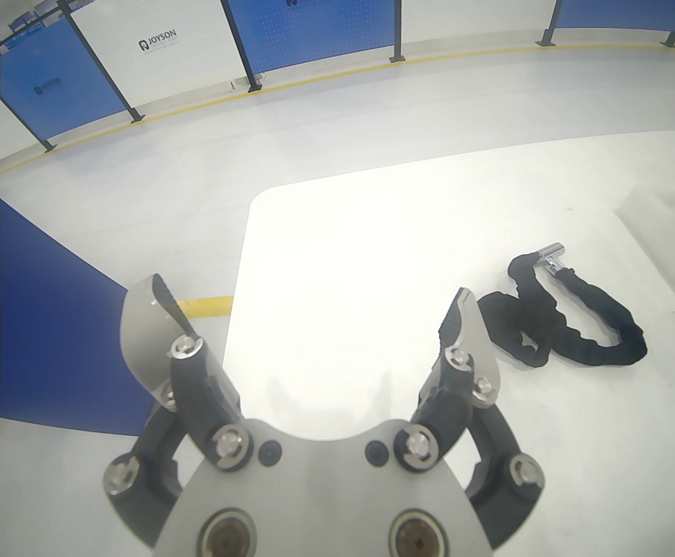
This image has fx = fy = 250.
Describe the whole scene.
A two-fingered gripper is held open over a white table with a rounded corner. A black looped item with a silver metal end lies on the right side of the table. Beyond it are a pale floor with a yellow line and a row of blue and white panels.

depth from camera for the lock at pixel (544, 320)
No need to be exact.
0.25 meters

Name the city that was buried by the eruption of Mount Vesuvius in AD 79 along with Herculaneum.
The city was Pompeii.

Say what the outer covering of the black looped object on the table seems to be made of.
Black fabric

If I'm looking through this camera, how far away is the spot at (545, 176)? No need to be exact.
0.41 meters

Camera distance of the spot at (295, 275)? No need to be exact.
0.38 meters

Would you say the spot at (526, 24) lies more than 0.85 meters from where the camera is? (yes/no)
Yes

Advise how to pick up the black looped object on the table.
Grip one sleeved section firmly and lift slowly

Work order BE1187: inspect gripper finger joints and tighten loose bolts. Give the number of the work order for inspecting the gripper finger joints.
The work order number is BE1187.

